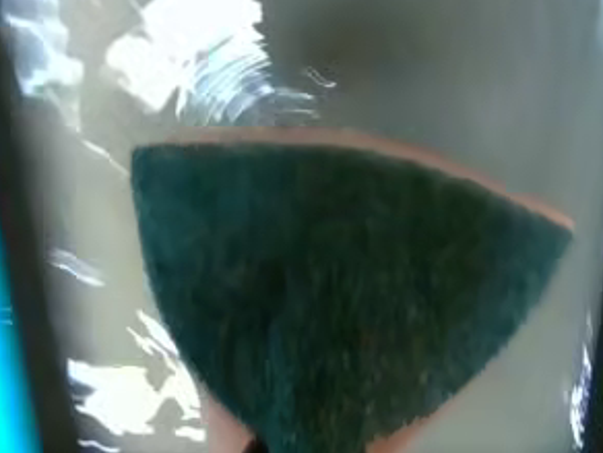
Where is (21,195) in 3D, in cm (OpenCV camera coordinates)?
(-8.7, -1.0, 20.9)

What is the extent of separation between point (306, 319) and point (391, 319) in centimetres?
1.1

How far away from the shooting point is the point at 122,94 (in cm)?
20.1

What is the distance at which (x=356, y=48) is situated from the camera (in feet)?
0.64

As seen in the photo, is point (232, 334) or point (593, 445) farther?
point (593, 445)

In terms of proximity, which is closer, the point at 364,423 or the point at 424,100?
the point at 364,423

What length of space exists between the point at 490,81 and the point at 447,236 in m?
0.12

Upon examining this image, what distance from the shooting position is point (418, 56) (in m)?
0.20

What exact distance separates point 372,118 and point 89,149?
0.09 metres

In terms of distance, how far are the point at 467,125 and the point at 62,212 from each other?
129 millimetres

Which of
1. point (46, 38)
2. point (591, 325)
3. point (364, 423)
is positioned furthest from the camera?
point (591, 325)

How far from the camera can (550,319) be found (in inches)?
8.84

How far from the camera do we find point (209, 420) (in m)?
0.24

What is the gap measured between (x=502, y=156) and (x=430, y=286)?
0.13 meters

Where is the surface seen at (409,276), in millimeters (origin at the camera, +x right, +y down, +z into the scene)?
(14, 6, 87)

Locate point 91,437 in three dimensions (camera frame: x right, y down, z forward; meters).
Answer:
(-0.075, 0.076, 0.240)

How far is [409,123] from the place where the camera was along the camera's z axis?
20.3 centimetres

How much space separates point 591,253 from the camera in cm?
21.6

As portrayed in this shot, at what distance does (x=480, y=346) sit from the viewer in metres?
0.09

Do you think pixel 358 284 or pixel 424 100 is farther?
pixel 424 100

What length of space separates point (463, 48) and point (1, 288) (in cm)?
15.7

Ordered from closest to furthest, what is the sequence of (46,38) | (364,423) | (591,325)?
(364,423)
(46,38)
(591,325)

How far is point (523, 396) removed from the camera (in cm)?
23.4
